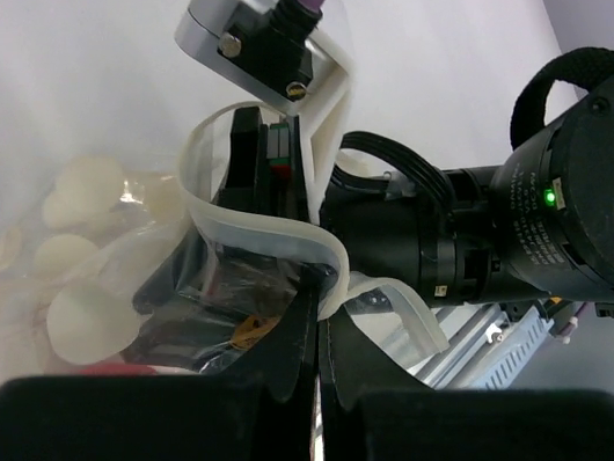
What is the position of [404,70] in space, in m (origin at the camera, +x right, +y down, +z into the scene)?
(0.095, -0.155, 0.438)

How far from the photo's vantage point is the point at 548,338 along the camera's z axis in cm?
51.4

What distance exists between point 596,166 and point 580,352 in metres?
0.53

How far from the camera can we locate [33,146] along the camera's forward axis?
251 mm

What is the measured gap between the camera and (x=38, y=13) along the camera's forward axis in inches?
10.33

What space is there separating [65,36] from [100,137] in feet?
0.20

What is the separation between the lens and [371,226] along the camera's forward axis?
0.16 m

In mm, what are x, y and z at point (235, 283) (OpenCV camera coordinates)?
(-24, 18, 150)

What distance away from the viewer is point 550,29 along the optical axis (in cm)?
63.2

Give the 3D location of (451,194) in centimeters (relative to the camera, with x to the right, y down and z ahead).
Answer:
(5.3, -1.3, 16.6)

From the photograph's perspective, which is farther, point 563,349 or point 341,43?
point 563,349

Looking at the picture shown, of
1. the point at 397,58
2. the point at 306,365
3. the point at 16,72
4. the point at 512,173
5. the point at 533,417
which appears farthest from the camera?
the point at 397,58

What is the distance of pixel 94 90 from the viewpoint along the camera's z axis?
0.897 ft

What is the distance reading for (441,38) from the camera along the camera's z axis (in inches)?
18.86

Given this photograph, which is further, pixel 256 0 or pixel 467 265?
pixel 467 265

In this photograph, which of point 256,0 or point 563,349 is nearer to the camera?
point 256,0

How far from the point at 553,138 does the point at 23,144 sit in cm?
25.6

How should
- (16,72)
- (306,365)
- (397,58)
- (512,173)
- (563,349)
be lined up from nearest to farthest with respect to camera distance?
(306,365) < (512,173) < (16,72) < (397,58) < (563,349)

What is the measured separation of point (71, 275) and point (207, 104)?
14.2cm

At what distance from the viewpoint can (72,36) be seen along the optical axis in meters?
0.27

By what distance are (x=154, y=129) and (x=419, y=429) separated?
29.1 centimetres

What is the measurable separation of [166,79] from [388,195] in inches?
7.77

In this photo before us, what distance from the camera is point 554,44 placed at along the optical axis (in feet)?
2.07
